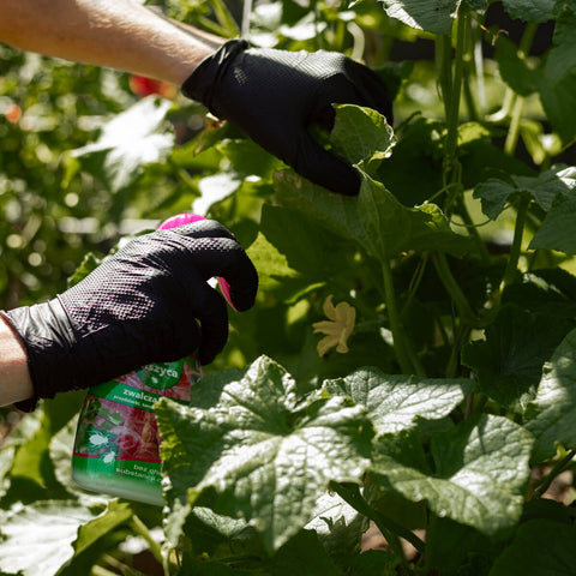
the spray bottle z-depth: 37 inches.
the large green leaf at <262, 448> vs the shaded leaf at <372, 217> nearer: The large green leaf.
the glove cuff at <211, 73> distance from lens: 43 inches.
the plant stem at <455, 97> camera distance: 39 inches.
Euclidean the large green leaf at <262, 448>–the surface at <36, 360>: 10 inches.
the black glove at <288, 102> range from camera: 41 inches.
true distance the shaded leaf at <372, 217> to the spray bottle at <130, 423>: 10 inches.
